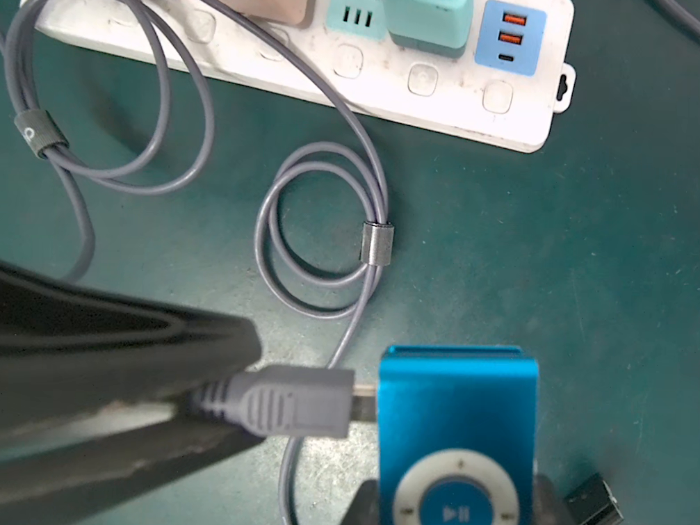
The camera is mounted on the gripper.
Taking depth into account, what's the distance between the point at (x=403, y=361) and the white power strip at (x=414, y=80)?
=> About 20.2 centimetres apart.
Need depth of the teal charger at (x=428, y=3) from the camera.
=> 20.4 centimetres or so.
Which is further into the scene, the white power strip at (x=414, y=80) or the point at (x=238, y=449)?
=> The white power strip at (x=414, y=80), it's more distant.
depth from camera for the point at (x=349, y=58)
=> 26.0 centimetres.
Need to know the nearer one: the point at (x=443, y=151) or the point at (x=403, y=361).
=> It's the point at (x=403, y=361).
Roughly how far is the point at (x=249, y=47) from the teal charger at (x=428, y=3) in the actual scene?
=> Just about 11.4 centimetres.
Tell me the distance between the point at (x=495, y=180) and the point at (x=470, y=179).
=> The distance is about 1.5 centimetres.
